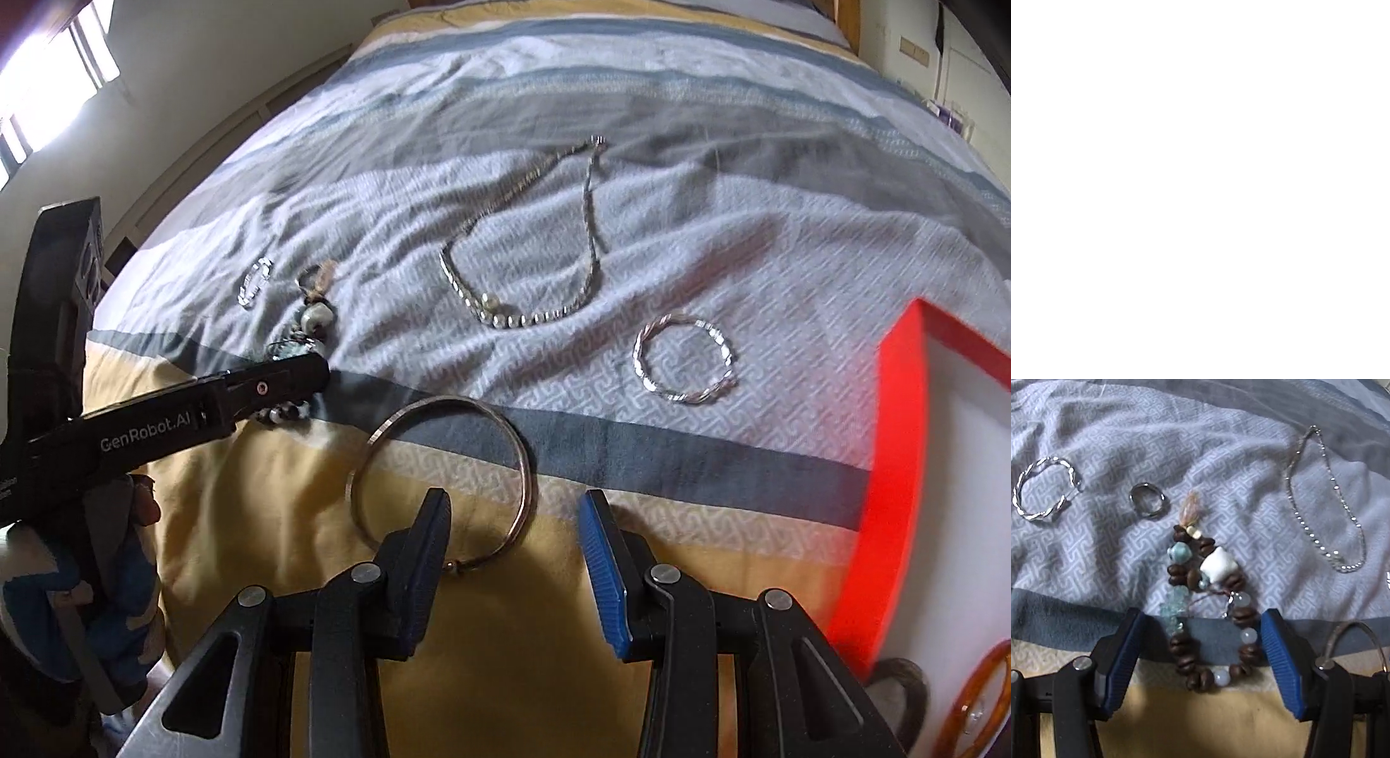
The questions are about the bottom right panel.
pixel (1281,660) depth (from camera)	89 mm.
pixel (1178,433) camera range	160 mm.
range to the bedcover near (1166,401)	175 mm.
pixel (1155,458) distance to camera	145 mm.
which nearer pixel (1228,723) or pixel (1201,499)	Pixel (1228,723).
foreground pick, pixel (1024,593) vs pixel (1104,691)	Pixel (1104,691).
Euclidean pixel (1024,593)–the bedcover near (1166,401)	173 mm.
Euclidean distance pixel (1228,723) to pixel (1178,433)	175 mm.
